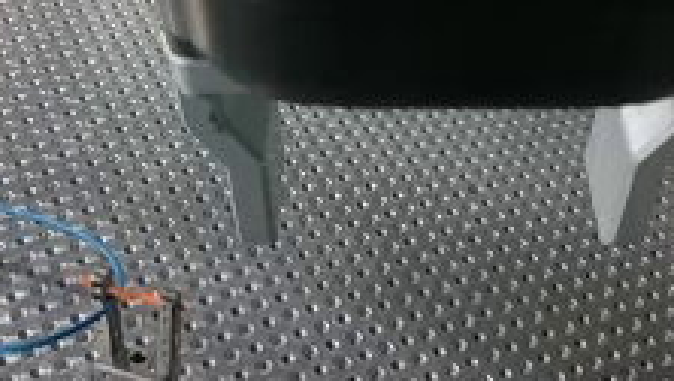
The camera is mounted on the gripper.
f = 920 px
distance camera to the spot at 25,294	54.1 centimetres.
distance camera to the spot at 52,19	74.3 centimetres.
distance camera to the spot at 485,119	71.5 centimetres.
